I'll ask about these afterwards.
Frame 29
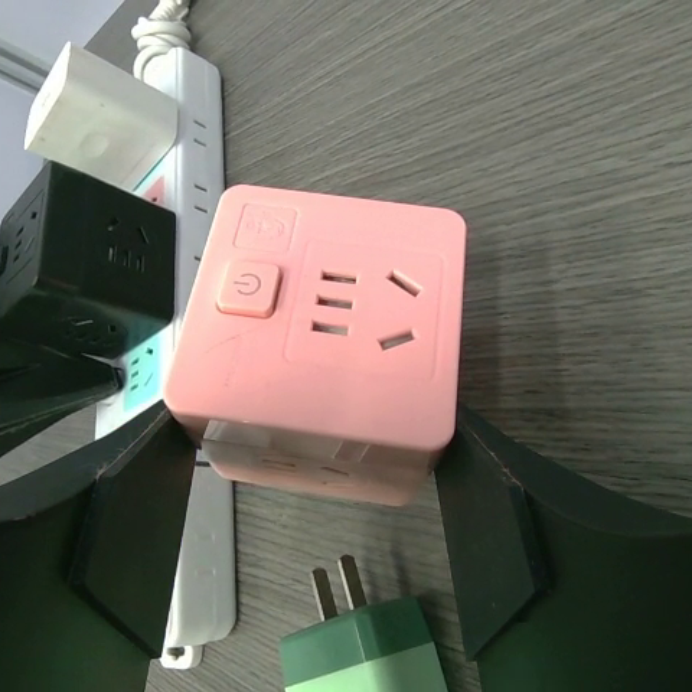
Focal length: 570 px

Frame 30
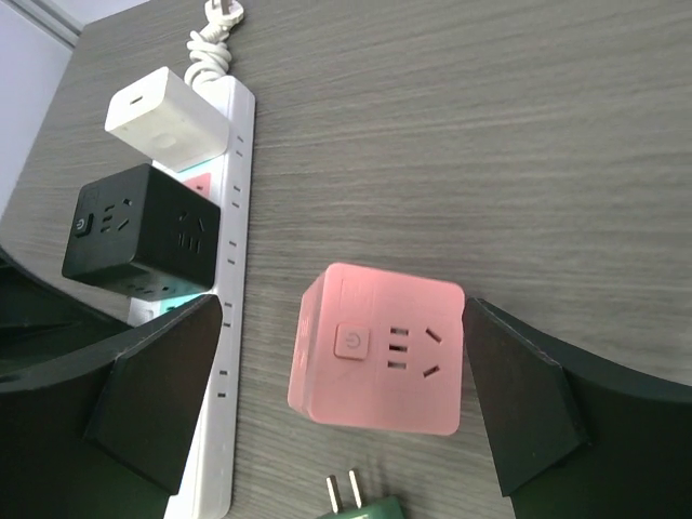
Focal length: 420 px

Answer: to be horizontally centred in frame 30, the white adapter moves right.
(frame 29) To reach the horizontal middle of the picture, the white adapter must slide right.
